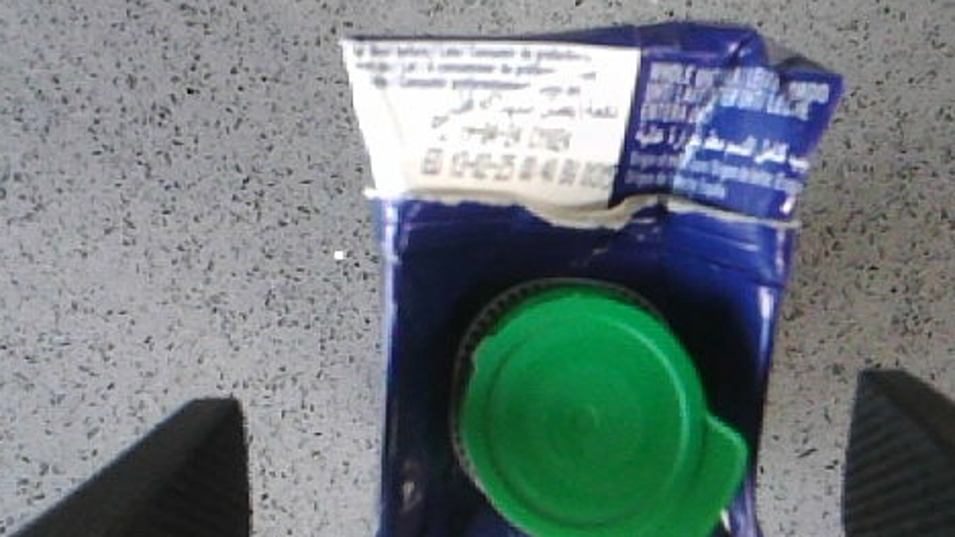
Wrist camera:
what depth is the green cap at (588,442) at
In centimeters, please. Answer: 13.0
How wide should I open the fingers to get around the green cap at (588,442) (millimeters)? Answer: 38
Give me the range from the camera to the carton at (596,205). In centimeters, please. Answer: 13.8
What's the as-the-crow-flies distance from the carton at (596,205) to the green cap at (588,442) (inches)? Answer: 1.2
